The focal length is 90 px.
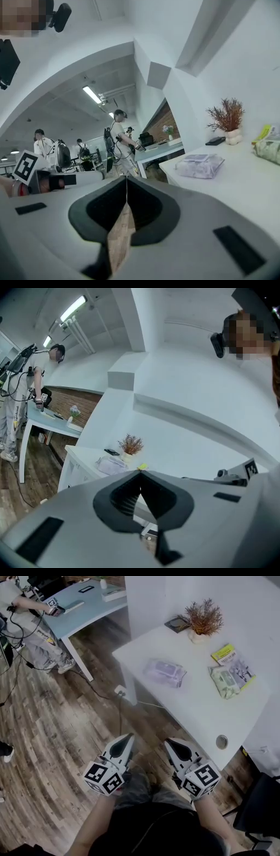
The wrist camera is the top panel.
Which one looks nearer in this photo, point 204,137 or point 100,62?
point 204,137

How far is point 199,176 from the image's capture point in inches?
11.67

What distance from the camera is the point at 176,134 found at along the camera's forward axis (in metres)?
1.59

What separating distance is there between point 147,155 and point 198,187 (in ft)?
3.32

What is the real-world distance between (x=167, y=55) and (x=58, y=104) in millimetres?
3938

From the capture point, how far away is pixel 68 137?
4101 millimetres

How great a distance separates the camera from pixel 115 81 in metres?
2.71

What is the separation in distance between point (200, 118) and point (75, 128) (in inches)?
221.50

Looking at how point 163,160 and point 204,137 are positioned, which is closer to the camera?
point 204,137

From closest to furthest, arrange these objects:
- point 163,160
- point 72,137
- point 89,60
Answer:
point 89,60 → point 163,160 → point 72,137

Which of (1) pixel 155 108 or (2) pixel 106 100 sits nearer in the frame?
(1) pixel 155 108

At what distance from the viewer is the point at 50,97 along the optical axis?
2.05 meters

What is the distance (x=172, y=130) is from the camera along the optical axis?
1.59 metres

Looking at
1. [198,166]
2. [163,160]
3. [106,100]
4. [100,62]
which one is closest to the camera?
[198,166]

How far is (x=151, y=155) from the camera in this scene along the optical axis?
3.816ft

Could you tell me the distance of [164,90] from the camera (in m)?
1.02

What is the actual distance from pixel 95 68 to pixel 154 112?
2.04 metres

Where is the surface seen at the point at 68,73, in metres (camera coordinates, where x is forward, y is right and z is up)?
(0.858, -0.985, 0.942)

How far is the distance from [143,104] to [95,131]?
3.00 metres

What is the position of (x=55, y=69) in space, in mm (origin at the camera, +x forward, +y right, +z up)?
(733, -1141, 976)

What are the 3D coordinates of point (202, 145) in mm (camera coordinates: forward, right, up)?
(699, 525, -47)

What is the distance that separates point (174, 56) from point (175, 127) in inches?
44.91

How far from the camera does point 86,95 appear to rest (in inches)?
111.45
